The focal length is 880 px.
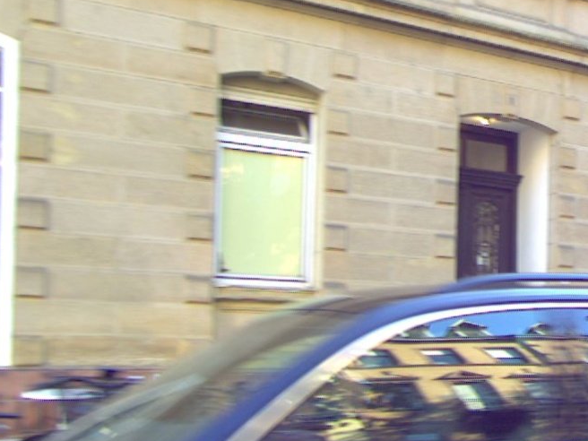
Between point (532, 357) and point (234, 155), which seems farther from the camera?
point (234, 155)

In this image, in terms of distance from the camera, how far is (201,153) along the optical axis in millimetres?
9133

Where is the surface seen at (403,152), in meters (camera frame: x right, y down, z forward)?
(1.21, -0.72, 9.89)

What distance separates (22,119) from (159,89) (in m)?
1.23

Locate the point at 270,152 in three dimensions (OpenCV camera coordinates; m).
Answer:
(-0.21, -0.68, 9.70)

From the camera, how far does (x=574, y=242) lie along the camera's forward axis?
34.6 ft

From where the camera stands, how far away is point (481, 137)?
11529mm

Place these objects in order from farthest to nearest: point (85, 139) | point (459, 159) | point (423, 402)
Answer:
point (459, 159) > point (85, 139) > point (423, 402)

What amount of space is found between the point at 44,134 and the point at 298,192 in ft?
8.10

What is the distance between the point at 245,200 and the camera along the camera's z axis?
955cm

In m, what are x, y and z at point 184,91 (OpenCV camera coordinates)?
(-1.00, -1.17, 9.18)

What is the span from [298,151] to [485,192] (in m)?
2.98

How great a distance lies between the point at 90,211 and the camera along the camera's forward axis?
8760 millimetres

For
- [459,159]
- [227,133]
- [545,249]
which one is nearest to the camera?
[227,133]

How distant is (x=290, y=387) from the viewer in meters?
2.27

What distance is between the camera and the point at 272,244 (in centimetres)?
963

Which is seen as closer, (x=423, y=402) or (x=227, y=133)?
(x=423, y=402)

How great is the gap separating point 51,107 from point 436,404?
6.11 m

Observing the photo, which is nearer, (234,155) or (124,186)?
(124,186)

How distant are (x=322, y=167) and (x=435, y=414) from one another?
6126mm

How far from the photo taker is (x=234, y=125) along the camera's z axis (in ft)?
34.1

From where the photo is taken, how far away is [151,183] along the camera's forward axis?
9000 mm

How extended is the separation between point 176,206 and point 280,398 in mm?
6759
